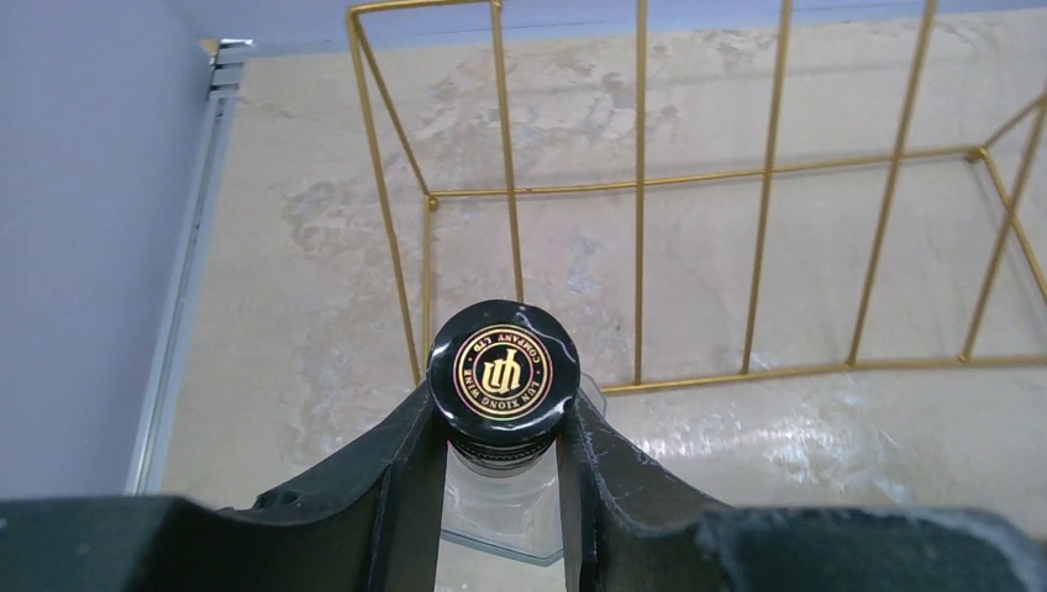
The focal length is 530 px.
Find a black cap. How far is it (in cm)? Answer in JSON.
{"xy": [503, 373], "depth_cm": 9.3}
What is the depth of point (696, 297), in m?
0.452
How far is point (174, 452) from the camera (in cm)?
42.9
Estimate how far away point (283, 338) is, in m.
0.458
